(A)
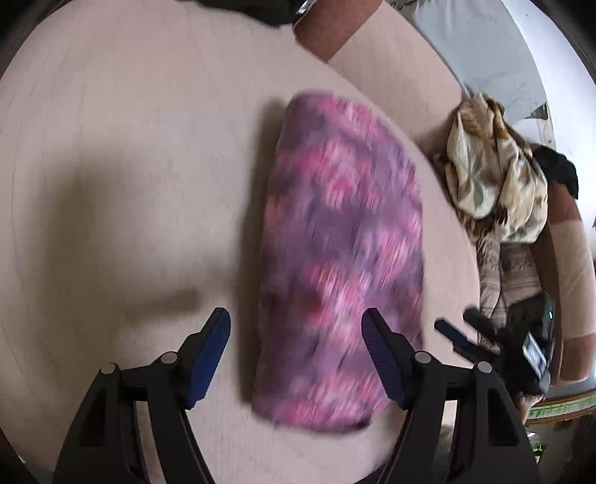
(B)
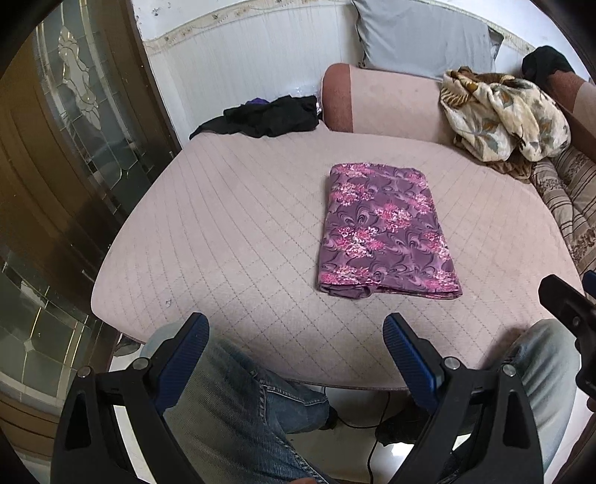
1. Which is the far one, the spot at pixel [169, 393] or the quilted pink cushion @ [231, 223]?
quilted pink cushion @ [231, 223]
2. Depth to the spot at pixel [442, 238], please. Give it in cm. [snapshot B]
34.0
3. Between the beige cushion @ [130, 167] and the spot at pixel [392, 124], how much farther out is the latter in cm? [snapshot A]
31.3
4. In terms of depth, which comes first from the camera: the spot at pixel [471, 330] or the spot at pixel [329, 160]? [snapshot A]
spot at pixel [329, 160]
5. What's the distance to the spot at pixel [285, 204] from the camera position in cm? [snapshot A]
16.1
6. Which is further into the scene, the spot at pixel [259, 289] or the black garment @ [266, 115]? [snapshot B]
black garment @ [266, 115]
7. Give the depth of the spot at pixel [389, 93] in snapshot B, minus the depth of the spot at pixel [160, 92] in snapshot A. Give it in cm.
43.6
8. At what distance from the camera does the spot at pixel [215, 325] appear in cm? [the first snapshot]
9.4
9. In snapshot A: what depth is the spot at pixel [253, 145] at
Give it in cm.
20.8
